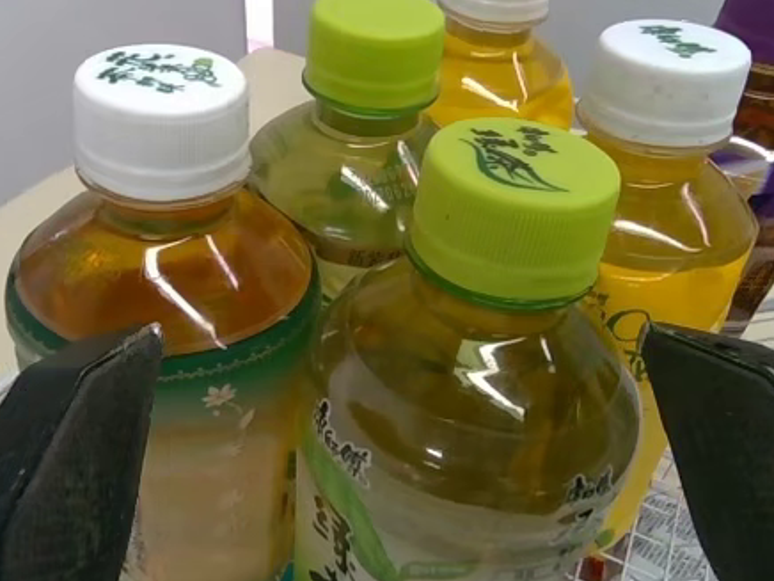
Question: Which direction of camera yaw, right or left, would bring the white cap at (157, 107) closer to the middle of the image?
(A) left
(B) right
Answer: (A)

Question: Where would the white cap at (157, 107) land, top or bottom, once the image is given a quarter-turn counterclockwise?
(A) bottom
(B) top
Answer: (A)

